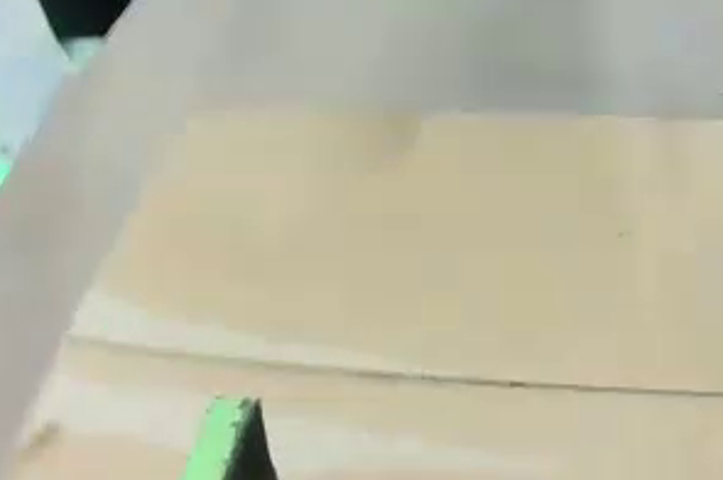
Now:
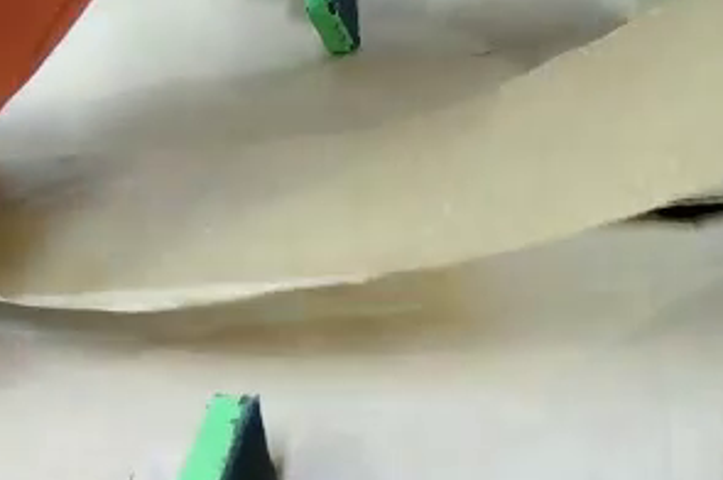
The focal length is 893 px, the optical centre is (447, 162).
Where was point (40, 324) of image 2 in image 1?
hidden
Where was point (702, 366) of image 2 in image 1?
out of view
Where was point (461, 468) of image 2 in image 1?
out of view
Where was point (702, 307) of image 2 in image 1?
out of view
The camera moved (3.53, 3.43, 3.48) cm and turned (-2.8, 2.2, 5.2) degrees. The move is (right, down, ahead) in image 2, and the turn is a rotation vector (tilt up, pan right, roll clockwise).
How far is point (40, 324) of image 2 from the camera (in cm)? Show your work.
In image 1: hidden, so can't triangulate
Depth ≈ 17.9 cm
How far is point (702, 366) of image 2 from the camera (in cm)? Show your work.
In image 1: out of view, so can't triangulate
Depth ≈ 14.5 cm
